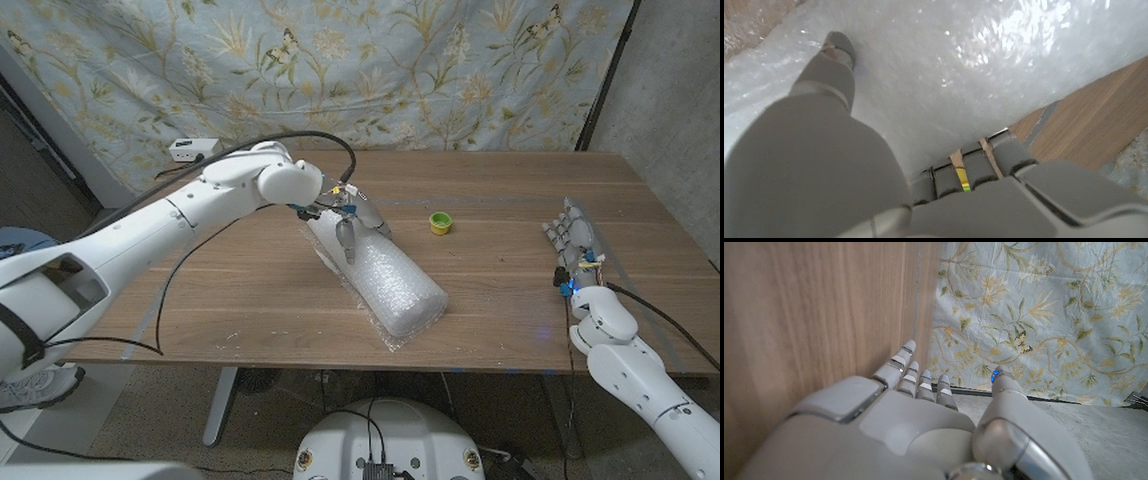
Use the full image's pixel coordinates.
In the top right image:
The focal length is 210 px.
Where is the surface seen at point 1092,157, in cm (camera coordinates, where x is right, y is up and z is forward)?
(31.0, -7.3, 43.9)

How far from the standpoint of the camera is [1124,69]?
301 millimetres

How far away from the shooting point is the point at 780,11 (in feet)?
0.50

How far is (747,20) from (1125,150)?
59.6 cm

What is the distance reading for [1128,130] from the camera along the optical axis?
0.41 m

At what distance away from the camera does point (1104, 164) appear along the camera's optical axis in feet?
1.55

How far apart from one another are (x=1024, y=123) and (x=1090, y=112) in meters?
0.11

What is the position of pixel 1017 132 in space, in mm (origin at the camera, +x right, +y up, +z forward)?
(118, -20, 317)

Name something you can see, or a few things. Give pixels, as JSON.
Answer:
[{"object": "bubble wrap roll", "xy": [1023, 51]}]

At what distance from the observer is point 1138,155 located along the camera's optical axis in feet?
1.38

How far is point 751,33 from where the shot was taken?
0.506ft

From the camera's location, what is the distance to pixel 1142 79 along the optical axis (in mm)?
325

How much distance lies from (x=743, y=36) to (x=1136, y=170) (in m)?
0.60

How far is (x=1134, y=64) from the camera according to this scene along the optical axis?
0.988ft

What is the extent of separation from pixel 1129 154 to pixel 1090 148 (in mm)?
89
